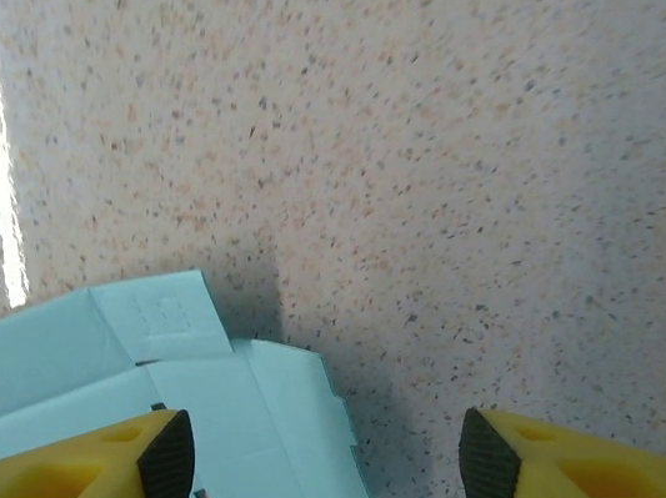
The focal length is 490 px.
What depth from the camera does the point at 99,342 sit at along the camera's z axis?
0.187m

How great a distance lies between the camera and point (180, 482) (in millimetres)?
85

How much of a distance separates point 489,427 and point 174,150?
160mm

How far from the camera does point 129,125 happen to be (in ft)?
0.624

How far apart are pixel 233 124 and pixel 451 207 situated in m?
0.098

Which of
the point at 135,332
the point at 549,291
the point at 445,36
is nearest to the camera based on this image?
the point at 135,332

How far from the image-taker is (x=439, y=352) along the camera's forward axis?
0.721 feet

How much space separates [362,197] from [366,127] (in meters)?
0.029

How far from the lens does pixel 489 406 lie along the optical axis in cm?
22.6

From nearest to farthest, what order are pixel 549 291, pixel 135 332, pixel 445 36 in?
1. pixel 135 332
2. pixel 445 36
3. pixel 549 291

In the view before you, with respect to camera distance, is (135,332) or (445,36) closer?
(135,332)

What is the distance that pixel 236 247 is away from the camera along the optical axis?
20.2 cm

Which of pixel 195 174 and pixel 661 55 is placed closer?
pixel 195 174

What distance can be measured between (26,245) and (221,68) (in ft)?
0.344

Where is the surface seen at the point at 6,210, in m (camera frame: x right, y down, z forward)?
(-0.128, -0.015, 0.187)

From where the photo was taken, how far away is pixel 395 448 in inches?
8.76

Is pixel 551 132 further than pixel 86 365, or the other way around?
pixel 551 132

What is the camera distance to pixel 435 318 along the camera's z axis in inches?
8.57

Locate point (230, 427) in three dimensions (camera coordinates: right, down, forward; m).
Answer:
(-0.043, 0.075, 0.203)

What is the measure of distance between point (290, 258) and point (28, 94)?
0.120 meters

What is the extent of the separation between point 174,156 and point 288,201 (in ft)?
0.160

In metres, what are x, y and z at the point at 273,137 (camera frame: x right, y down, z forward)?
(-0.024, -0.045, 0.198)

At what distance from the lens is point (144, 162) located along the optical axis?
0.193 m
